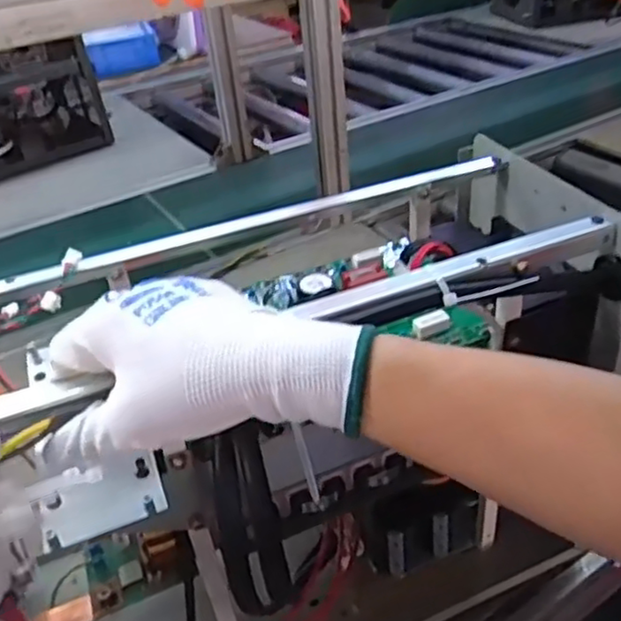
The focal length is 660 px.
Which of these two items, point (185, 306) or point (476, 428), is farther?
point (185, 306)

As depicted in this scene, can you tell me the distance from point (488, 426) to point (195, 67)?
1691mm

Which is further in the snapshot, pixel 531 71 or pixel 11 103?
pixel 531 71

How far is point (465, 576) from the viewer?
0.520 meters

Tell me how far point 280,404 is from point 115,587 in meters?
0.223

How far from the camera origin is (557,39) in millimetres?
1975

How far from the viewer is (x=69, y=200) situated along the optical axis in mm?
1357

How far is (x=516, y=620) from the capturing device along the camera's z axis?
498 millimetres

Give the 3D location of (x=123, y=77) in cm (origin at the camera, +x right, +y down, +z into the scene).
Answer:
(-51.0, -64.0, 187.6)

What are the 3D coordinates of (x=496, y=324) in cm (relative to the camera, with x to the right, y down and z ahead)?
(11.3, 0.9, 39.4)

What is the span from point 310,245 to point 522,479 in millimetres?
773

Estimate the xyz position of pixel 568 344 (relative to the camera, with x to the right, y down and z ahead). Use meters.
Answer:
(0.179, 0.024, 0.446)

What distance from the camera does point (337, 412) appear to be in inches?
10.49

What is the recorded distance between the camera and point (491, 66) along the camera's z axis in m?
1.826

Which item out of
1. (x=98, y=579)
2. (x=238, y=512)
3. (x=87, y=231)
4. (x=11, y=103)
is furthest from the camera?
(x=11, y=103)

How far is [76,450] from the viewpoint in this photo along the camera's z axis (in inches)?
11.77

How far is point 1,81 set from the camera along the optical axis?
1.337 metres

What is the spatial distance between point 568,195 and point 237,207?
97.9 cm

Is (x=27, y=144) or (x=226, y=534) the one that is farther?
(x=27, y=144)

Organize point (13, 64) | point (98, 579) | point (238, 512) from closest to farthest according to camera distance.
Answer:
point (238, 512), point (98, 579), point (13, 64)

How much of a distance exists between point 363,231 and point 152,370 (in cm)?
78.9

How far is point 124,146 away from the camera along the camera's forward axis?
4.749 feet

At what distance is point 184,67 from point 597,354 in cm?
161.0
